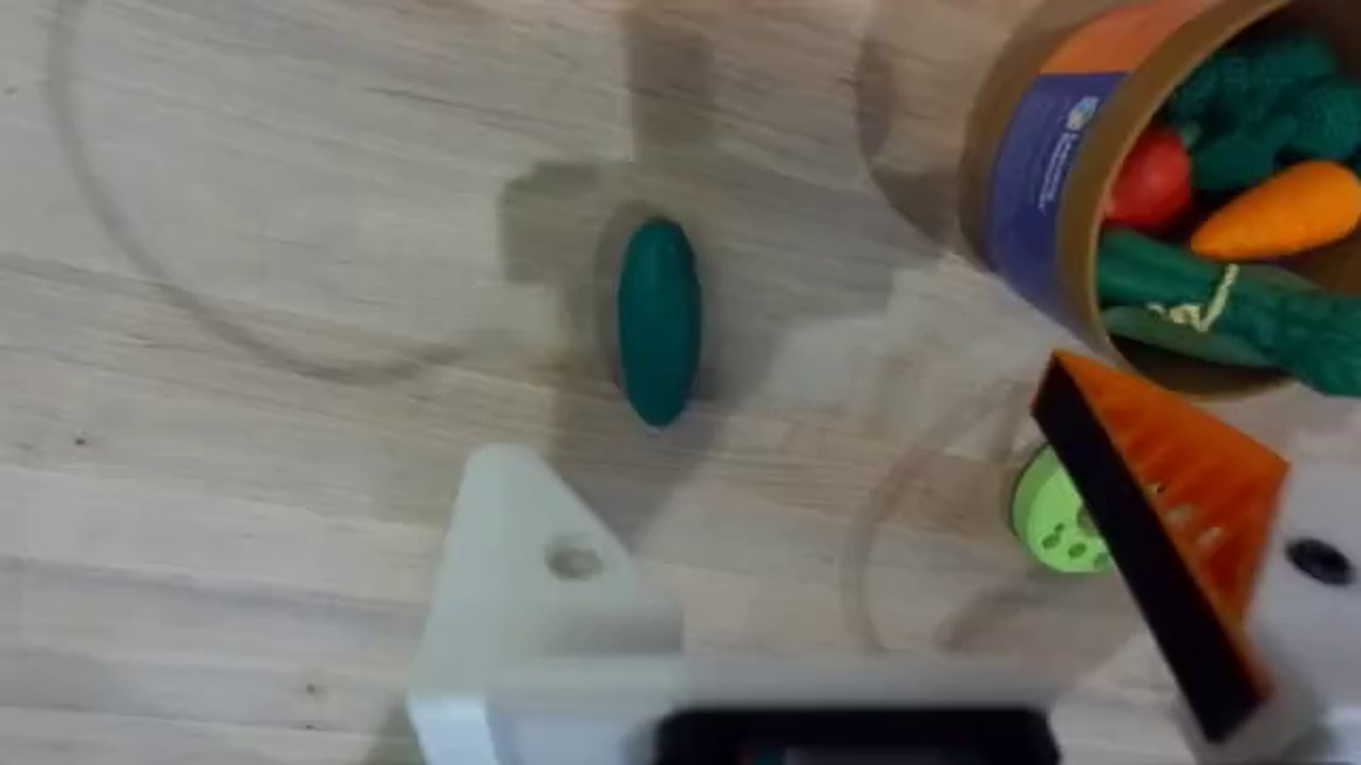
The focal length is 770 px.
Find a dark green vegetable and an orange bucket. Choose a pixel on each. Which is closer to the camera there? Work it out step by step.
Dark green vegetable: at (658, 319), depth ≈ 30.5 cm
Orange bucket: at (1066, 158), depth ≈ 26.3 cm
Comparison: 26.3 < 30.5
Closer: orange bucket
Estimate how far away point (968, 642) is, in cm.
42.5
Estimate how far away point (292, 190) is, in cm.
29.3
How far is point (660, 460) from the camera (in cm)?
35.7
